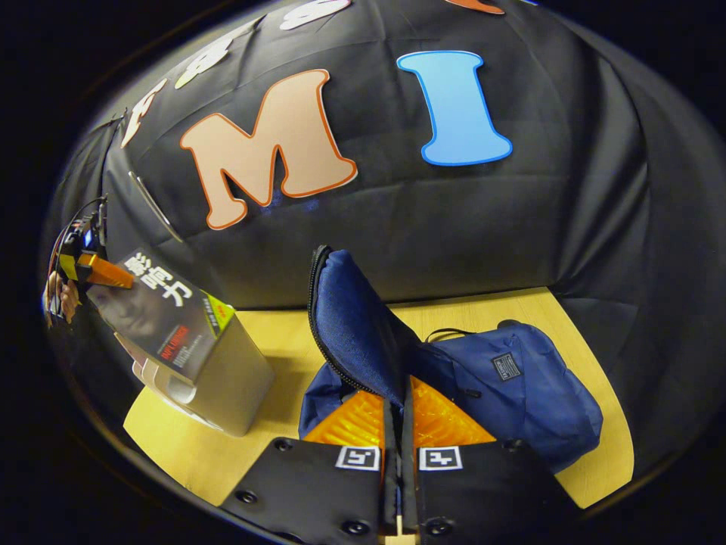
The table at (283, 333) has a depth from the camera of 58.6 cm.
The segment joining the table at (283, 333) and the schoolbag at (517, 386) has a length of 53.6 cm.
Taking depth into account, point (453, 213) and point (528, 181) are 16.1 cm apart.
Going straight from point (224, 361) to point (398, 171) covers 46.0 cm.
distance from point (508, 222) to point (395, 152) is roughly 25.1 cm
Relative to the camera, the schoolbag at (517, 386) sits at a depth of 24.6 cm.
